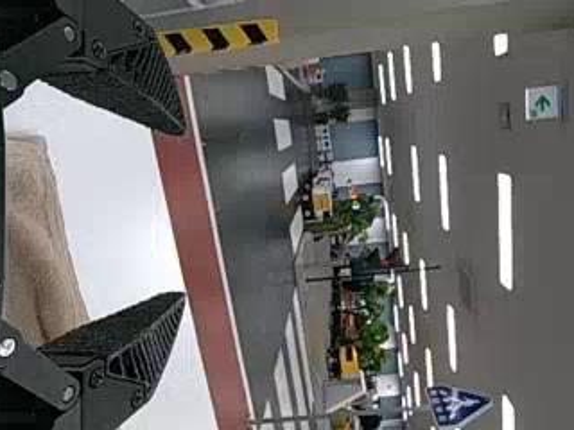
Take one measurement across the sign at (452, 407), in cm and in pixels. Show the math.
True size ≈ 45.6 cm
Edge pixels: (431, 407), (490, 407)
Apparent size = 490 - 431 = 59 px
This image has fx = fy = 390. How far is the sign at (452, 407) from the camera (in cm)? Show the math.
Distance from the camera = focal length × true size / apparent size = 390 × 45.6 / 59 = 301.4 cm
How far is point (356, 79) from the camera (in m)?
11.938
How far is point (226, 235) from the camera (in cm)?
341.8
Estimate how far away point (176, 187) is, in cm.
251.4
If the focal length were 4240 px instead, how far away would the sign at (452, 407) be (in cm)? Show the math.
Distance from the camera = focal length × true size / apparent size = 4240 × 45.6 / 59 = 3277.0 cm
